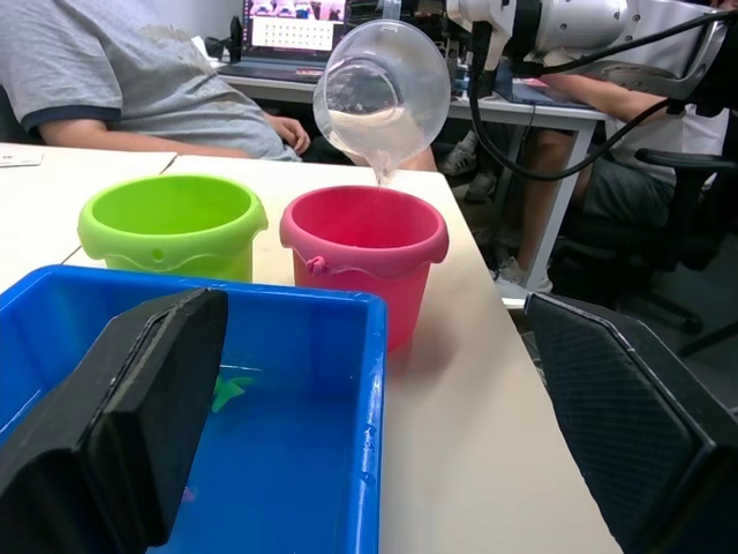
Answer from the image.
Q: What distance separates point (53, 27) from the camera in inches? Use a full sentence.
A: From the lens, point (53, 27) is about 30.3 inches away.
Q: Of the two, point (127, 298) and point (171, 45), which one is farther back? Use a full sentence.
A: Between point (127, 298) and point (171, 45), the one lying at greater depth is point (171, 45).
Q: Depth estimate for point (22, 409), please. Answer in inches. Use a full sentence.
A: The z-distance from the camera to point (22, 409) is 9.1 inches.
Q: Estimate how far from the lens point (205, 186) is. Answer in inches. Use a full sentence.
A: From the viewpoint of this photo, point (205, 186) is 14.4 inches away.
Q: In this picture, how far from the camera is point (407, 442) in inches? Use a full sentence.
A: The scene depth at point (407, 442) is 10.7 inches.
